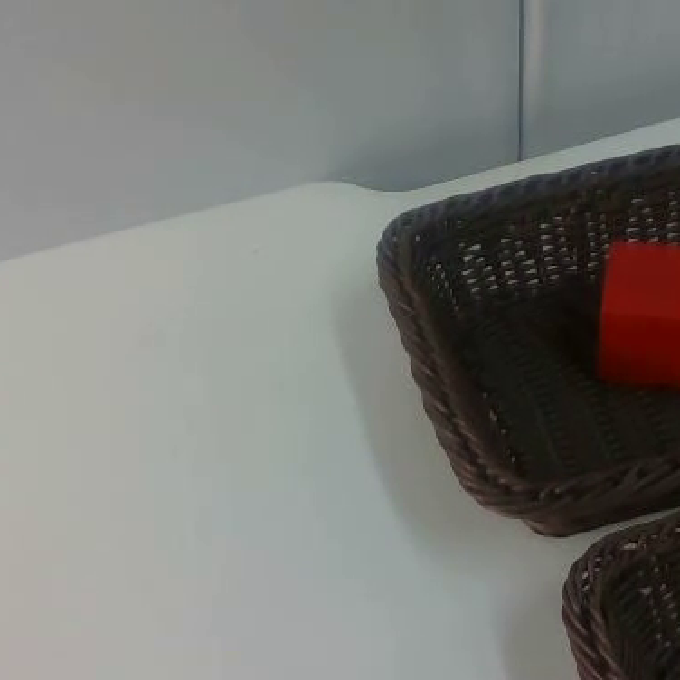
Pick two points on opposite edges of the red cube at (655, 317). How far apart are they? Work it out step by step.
Actual size ≈ 6.6 cm
Edges: (651, 384), (660, 245)
Size in pixels = √((660 - 651)² + (384 - 245)²) = 139 px
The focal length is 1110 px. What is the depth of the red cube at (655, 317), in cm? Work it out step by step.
Depth = focal length × actual size / size in pixels = 1110 × 6.6 / 139 = 52.7 cm
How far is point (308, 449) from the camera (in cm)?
55.3
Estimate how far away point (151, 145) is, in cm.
61.4
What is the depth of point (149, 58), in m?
0.574
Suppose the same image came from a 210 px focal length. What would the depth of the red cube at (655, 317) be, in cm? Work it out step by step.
Depth = focal length × actual size / size in pixels = 210 × 6.6 / 139 = 10.0 cm
